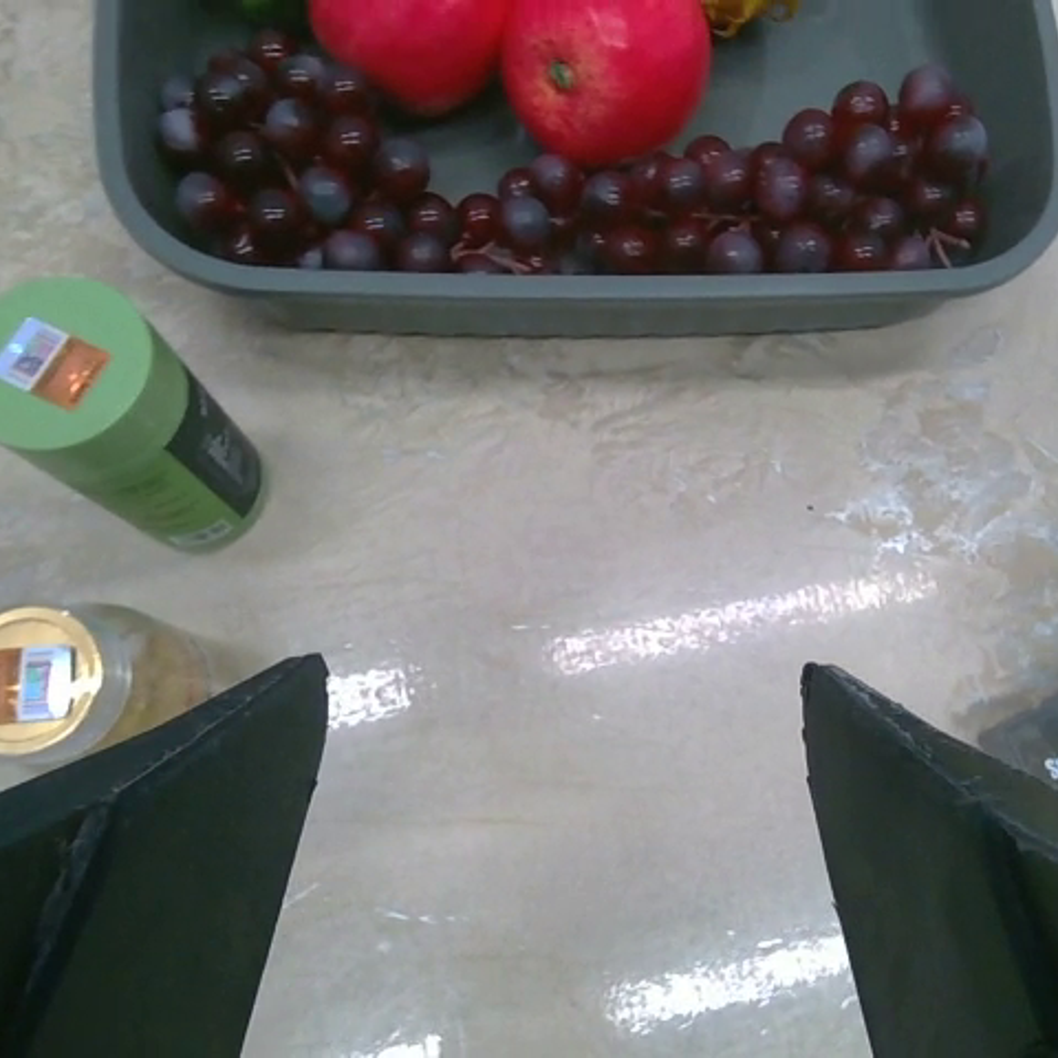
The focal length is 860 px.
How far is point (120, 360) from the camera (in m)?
0.220
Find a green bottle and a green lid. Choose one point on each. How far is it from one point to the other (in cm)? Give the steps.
Green bottle: at (62, 373), depth ~ 21.7 cm
Green lid: at (89, 419), depth ~ 21.5 cm
Offset across the image ~ 1.5 cm
Depth offset = 21.7 - 21.5 = 0.2 cm
Distance = sqrt(offset across the image**2 + depth offset**2) = sqrt(1.5**2 + 0.2**2) = 1.5 cm
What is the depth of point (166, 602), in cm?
30.8
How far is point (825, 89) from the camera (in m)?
0.388
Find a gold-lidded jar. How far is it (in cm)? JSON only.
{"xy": [49, 684], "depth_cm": 20.8}
